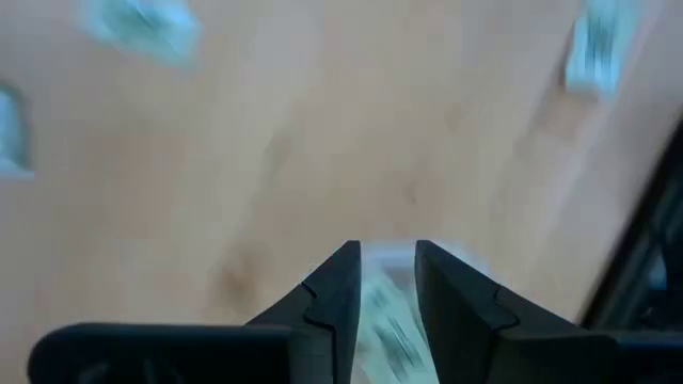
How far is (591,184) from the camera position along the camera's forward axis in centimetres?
22.6

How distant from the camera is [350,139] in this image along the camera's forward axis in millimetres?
215

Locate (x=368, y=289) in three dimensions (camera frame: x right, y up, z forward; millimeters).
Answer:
(14, -55, 200)

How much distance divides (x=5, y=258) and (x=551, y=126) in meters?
0.35

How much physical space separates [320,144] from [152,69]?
111mm

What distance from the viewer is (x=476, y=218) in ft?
0.73

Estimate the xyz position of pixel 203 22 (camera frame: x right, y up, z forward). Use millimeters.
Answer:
(-85, 104, 206)

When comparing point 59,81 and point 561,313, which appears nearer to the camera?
point 59,81

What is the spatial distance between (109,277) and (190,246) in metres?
0.05

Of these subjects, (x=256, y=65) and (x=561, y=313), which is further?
(x=561, y=313)

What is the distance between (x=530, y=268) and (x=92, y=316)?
28.4 centimetres

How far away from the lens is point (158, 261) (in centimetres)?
21.4

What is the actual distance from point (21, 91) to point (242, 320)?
191mm

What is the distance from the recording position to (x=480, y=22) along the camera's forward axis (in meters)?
0.21

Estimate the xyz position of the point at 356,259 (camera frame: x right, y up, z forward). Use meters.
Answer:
(0.003, -0.017, 0.091)

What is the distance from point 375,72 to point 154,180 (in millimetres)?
152

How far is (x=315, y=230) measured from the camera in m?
0.22

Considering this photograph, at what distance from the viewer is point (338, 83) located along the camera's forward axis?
0.21m

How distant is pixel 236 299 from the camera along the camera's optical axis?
21.8 centimetres

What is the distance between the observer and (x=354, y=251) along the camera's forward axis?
0.319 ft
